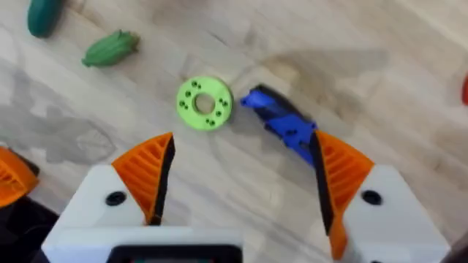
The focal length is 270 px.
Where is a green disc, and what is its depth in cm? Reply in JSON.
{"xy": [200, 85], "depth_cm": 41.7}
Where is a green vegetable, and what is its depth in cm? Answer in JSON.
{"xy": [110, 50], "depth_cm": 40.8}
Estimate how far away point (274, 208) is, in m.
0.472
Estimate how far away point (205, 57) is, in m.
0.427
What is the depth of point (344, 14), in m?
0.396
